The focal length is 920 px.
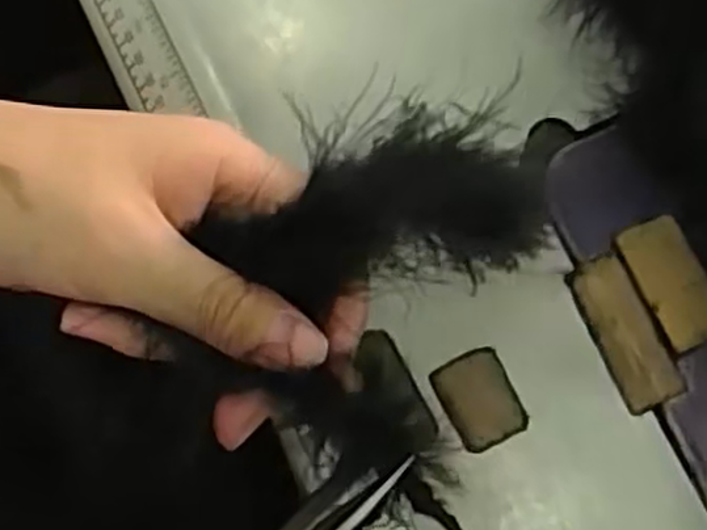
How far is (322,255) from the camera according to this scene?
24.2cm

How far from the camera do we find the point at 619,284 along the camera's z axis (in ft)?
1.116

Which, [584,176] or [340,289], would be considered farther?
[584,176]

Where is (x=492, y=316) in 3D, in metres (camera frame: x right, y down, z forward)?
(0.048, 0.018, 0.329)

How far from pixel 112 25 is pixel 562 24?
17.5cm

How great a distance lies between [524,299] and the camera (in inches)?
13.08

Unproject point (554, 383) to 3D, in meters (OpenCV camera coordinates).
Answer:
(0.069, 0.041, 0.327)

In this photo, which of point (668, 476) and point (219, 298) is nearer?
point (219, 298)

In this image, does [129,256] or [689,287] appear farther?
[689,287]

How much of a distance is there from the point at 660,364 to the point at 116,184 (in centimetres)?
20.6

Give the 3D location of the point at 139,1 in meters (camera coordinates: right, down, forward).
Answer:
(-0.083, -0.102, 0.355)

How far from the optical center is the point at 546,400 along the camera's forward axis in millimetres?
326

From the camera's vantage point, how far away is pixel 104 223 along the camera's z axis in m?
0.227

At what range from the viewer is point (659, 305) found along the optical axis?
34.0cm

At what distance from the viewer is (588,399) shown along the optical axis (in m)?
0.327

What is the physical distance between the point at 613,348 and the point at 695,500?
5.8 cm

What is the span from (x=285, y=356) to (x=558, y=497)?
133 millimetres

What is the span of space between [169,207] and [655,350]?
0.615 ft

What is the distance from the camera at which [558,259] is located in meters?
0.338

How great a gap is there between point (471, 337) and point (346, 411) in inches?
3.79

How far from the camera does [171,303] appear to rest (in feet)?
0.764
